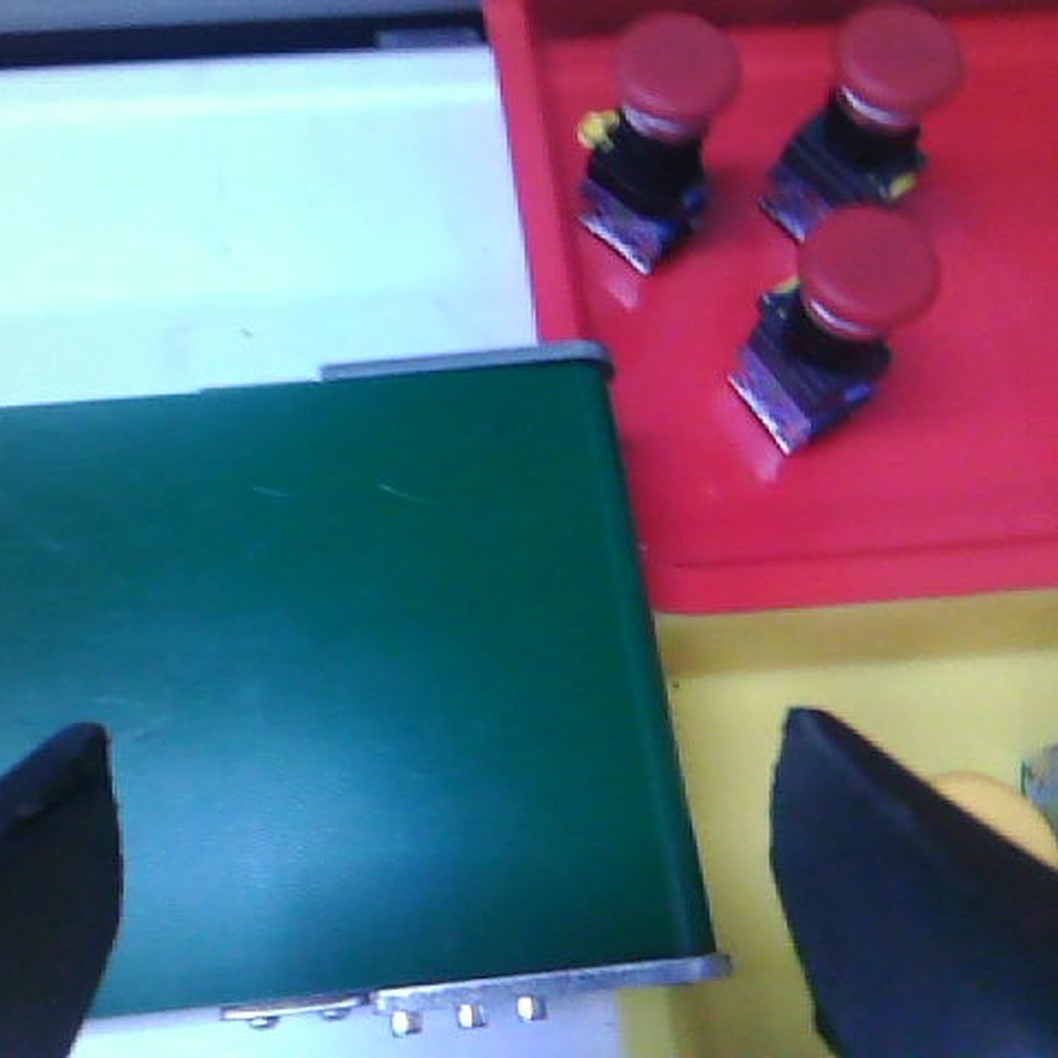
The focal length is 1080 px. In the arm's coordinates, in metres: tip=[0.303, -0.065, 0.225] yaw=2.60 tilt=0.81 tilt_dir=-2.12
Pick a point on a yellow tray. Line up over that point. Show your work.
Yellow tray: at (845, 664)
Where the gripper would land: (465, 925)
Error right in the picture ≈ 0.118 m
Error up in the picture ≈ 0.078 m
Picture right, in the arm's axes = (cos(yaw), sin(yaw)) = (cos(2.60), sin(2.60)) = (-0.857, 0.516)
Picture up, in the arm's axes = (-sin(yaw), cos(yaw)) = (-0.516, -0.857)
Move = error right × picture right + error up × picture up = 0.118 × (-0.857, 0.516) + 0.078 × (-0.516, -0.857) = (-0.141, -0.006) m
Goal = tip + move = (0.303, -0.065) + (-0.141, -0.006) = (0.162, -0.071) m
Length of the move = √((-0.141)² + (-0.006)²) = 0.141 m
Lined up to begin with (within 0.02 m)? 0.141 ≥ 0.02, so no
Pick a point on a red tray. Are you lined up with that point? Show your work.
Red tray: at (977, 422)
Where the gripper would land: (465, 925)
Error right in the picture ≈ 0.175 m
Error up in the picture ≈ 0.160 m
Picture right, in the arm's axes = (cos(yaw), sin(yaw)) = (cos(2.60), sin(2.60)) = (-0.857, 0.516)
Picture up, in the arm's axes = (-sin(yaw), cos(yaw)) = (-0.516, -0.857)
Move = error right × picture right + error up × picture up = 0.175 × (-0.857, 0.516) + 0.160 × (-0.516, -0.857) = (-0.233, -0.047) m
Goal = tip + move = (0.303, -0.065) + (-0.233, -0.047) = (0.070, -0.112) m
Length of the move = √((-0.233)² + (-0.047)²) = 0.238 m
Lined up (within 0.02 m)? 0.238 ≥ 0.02, so no
